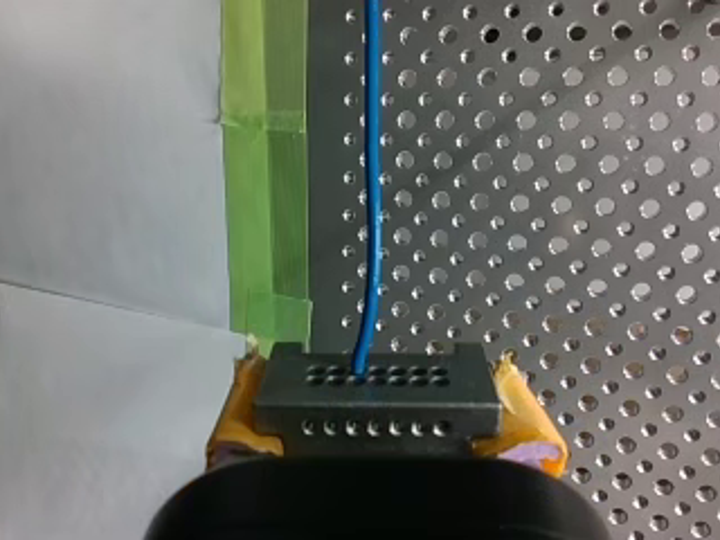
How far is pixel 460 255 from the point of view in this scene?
1.170ft

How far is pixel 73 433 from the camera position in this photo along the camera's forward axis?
46.2 centimetres

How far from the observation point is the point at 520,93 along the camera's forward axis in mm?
330

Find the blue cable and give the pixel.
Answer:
(372, 203)

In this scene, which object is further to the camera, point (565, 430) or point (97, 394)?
point (97, 394)

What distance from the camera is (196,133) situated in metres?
0.386

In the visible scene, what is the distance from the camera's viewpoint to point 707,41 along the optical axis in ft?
0.993

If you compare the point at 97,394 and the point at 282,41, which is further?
the point at 97,394

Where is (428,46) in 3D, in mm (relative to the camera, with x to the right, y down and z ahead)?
(34, -111, 339)

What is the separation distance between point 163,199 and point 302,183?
0.089 meters

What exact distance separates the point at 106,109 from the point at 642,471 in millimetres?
359

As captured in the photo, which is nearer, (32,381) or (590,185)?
(590,185)

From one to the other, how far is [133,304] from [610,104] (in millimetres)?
294

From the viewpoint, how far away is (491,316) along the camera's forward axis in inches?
13.89

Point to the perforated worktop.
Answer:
[617, 226]

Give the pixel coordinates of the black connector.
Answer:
[379,394]

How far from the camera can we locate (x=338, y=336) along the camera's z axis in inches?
15.03

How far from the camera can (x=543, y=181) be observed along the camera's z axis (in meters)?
0.335

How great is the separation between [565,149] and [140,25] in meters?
0.243

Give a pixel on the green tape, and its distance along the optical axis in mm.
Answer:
(264, 259), 386 mm

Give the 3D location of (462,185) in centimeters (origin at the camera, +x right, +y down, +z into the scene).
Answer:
(5.2, -4.3, 34.8)
